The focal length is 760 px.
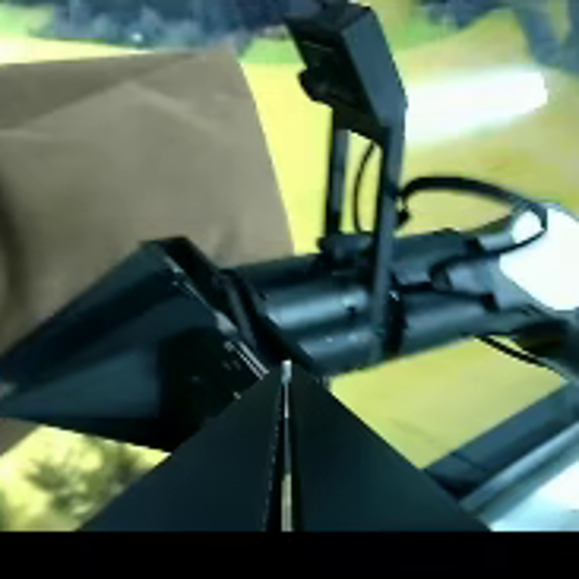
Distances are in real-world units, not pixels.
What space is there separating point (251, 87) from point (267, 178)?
2.83 inches

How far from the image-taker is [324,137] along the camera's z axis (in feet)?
1.989

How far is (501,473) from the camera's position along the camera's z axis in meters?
0.695

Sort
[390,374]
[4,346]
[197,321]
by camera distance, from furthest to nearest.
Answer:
[390,374] > [4,346] > [197,321]

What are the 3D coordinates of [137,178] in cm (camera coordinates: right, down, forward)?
(-10.1, -7.4, 50.6)

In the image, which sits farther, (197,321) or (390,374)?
(390,374)

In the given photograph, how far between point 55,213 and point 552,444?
0.520m

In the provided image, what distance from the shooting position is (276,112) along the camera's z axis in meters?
0.580

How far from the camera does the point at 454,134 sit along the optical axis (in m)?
0.696

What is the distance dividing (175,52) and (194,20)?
0.035m

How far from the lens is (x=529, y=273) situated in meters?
0.349

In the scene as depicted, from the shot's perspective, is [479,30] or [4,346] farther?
[479,30]

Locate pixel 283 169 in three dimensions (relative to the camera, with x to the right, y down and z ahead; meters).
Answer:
(-0.005, -0.092, 0.579)

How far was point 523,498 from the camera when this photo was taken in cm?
69.0

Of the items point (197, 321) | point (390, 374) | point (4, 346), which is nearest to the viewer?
point (197, 321)

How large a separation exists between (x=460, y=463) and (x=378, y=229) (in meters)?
0.422

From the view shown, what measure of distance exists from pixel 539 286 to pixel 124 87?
0.307m

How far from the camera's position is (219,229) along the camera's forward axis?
1.764 feet

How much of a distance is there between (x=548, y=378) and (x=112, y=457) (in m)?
0.453

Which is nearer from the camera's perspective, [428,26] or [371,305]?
[371,305]

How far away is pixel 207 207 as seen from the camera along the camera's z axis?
0.533 metres

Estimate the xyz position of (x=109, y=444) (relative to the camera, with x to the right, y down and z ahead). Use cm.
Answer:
(-11.5, 9.9, 48.3)

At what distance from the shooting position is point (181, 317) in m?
0.277
